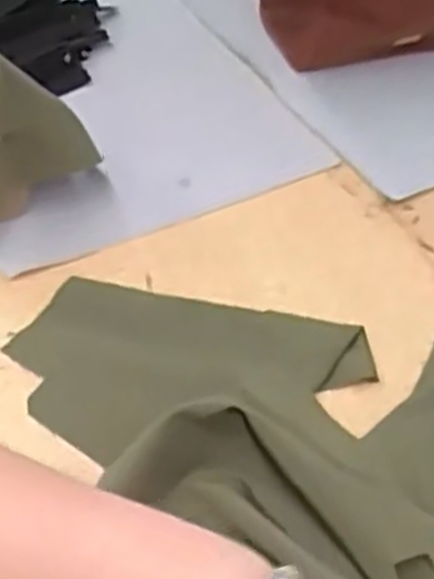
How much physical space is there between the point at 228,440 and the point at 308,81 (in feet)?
1.715

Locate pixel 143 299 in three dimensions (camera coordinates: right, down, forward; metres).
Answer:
(-0.063, 0.009, 0.735)

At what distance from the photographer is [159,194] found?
1011 mm

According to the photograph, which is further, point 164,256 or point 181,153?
point 181,153

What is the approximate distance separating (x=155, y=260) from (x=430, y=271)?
9.49 inches

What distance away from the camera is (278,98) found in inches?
40.64

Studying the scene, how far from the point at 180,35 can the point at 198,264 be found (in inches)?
13.52

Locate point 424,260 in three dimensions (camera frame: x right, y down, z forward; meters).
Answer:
(0.181, -0.025, 0.803)

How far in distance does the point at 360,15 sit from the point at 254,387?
0.423 m

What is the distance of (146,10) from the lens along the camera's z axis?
3.327ft

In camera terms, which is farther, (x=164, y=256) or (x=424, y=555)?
(x=164, y=256)

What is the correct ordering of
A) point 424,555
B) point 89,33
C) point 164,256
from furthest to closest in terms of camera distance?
point 89,33 > point 164,256 > point 424,555

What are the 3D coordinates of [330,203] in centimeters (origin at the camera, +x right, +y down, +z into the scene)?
(10.5, -8.0, 84.3)

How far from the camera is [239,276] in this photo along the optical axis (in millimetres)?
777

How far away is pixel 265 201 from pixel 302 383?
207mm

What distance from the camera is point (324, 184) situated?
858 mm

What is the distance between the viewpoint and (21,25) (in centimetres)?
92.7

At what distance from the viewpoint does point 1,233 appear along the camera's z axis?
786 mm

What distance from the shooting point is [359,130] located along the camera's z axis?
42.19 inches

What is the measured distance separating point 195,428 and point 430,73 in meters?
0.616

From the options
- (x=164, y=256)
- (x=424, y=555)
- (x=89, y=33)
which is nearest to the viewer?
(x=424, y=555)

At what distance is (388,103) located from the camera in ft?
3.484
